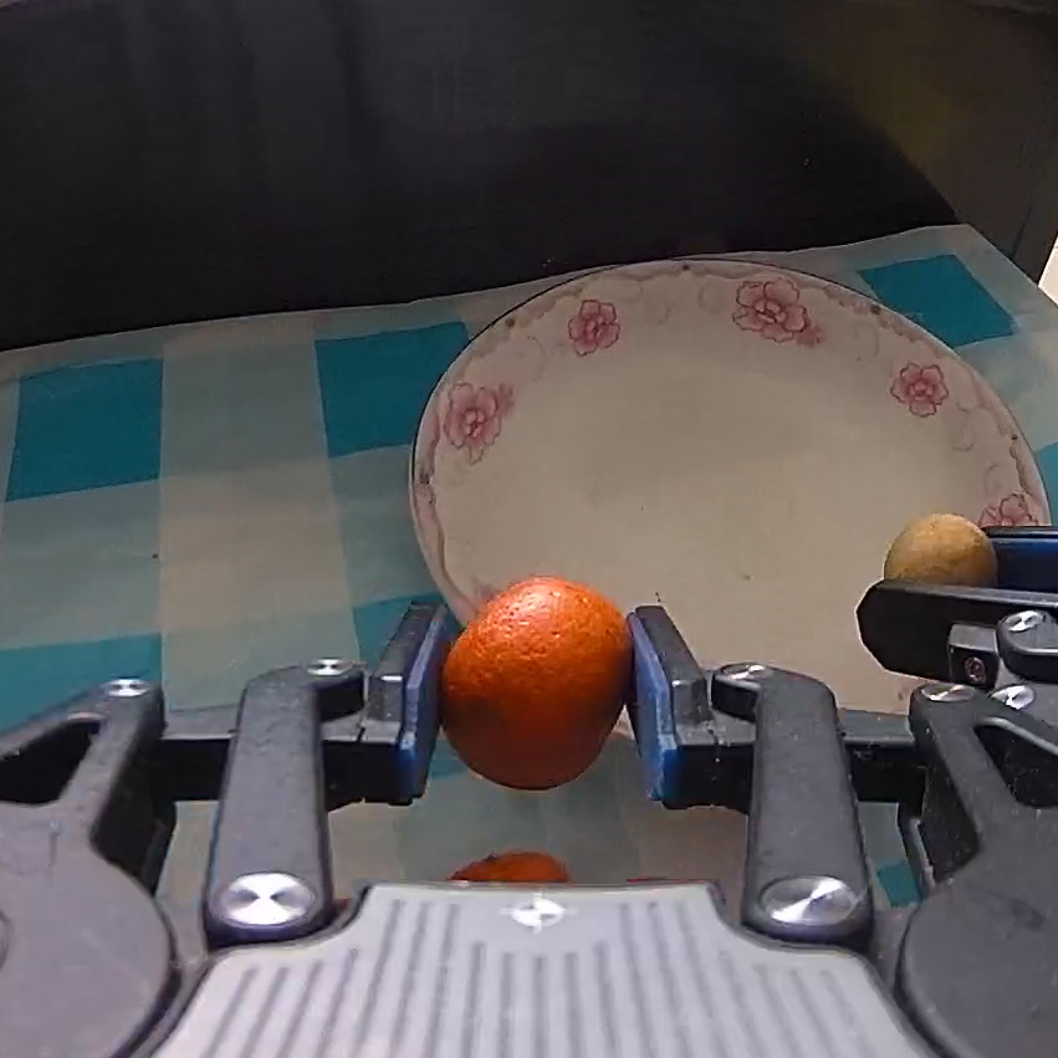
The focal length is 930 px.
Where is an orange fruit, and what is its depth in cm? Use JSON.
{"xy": [537, 676], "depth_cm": 13.4}
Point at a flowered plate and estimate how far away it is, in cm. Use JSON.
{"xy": [716, 440], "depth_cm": 29.0}
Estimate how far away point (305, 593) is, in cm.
25.6
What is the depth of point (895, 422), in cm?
28.8
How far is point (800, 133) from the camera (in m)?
0.34
